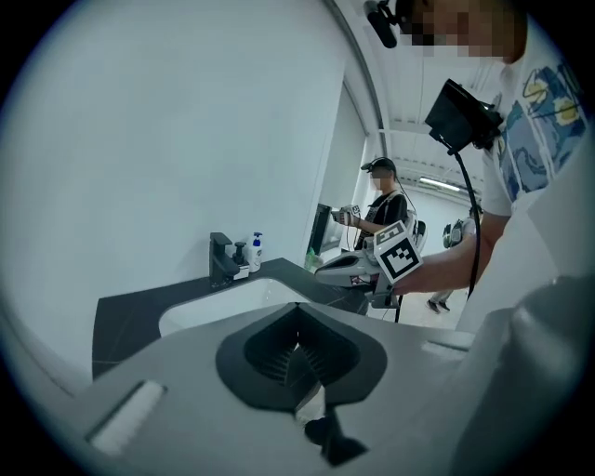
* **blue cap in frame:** Yes.
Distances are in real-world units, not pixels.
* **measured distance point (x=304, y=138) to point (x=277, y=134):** 197 millimeters.
